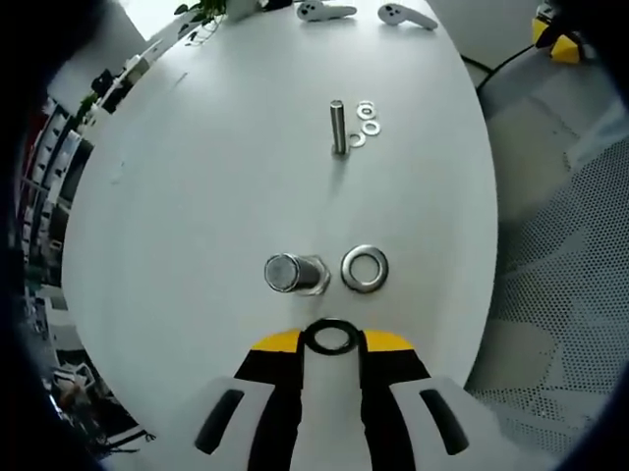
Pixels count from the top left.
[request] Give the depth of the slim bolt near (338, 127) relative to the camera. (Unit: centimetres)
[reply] 13.9 cm
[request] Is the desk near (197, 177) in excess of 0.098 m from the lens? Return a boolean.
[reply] true
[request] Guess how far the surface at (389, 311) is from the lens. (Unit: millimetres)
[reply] 154 mm
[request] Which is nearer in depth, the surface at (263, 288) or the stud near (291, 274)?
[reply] the stud near (291, 274)
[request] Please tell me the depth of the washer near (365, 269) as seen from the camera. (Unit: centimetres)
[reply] 16.2 cm
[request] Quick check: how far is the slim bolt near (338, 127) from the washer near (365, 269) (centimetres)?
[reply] 11.2 cm
